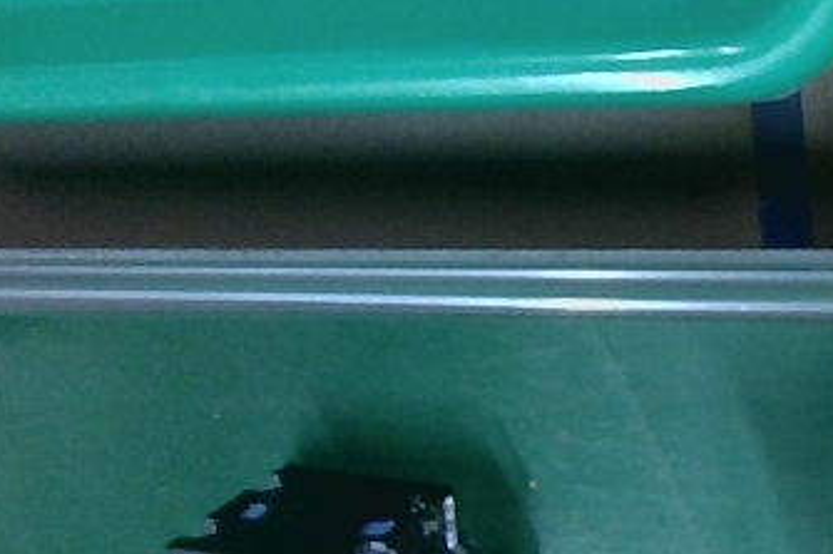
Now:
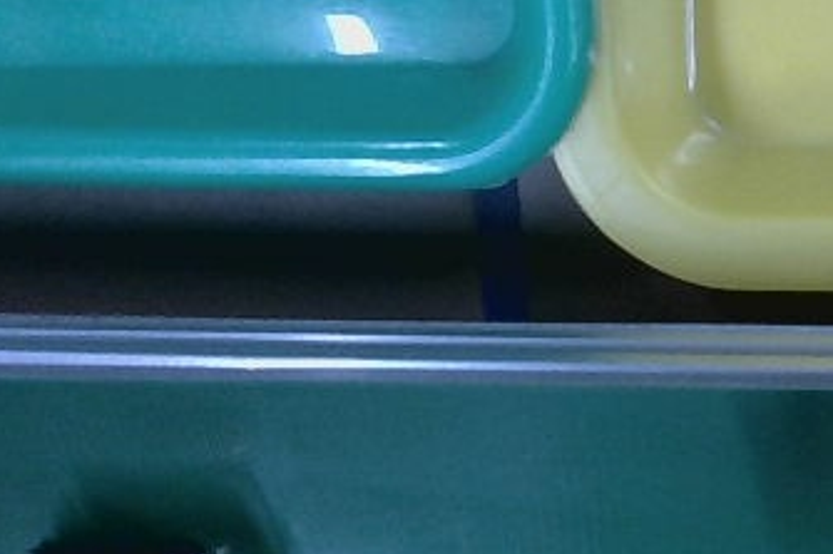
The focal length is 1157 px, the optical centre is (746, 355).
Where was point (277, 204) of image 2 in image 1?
[542, 127]
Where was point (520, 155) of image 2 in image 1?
[813, 57]
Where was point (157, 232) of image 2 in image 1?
[423, 160]
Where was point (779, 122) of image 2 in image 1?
out of view
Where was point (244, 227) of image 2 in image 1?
[509, 152]
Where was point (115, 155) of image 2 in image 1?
[377, 78]
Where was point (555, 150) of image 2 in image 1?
out of view
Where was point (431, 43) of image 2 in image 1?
out of view
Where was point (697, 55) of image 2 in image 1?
out of view
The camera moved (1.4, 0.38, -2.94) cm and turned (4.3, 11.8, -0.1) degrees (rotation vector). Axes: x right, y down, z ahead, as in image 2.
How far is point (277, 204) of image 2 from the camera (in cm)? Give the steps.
Same point in image 1: (542, 127)
Lens distortion: small
With the camera's turn undone = (542, 127) rotated by (-4.3, -11.8, 0.1) degrees = (288, 205)
Shift in x = 288 − 277 = 11 px
Pixels from centre = 288 − 746 = -458 px
Depth = (focal length × move right − pixels from centre × move ahead) / shift = (1157 × 1.4 − (-458) × (-2.94)) / 11 = (1619.8 − 1346.52) / 11 = 273.28 / 11 = 24.8 cm
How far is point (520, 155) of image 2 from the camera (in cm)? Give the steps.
Same point in image 1: (813, 57)
Lens distortion: small
With the camera's turn undone = (813, 57) rotated by (-4.3, -11.8, 0.1) degrees = (575, 146)
Shift in x = 575 − 520 = 55 px
Pixels from centre = 575 − 746 = -171 px
Depth = (focal length × move right − pixels from centre × move ahead) / shift = (1157 × 1.4 − (-171) × (-2.94)) / 55 = (1619.8 − 502.74) / 55 = 1117.06 / 55 = 20.3 cm
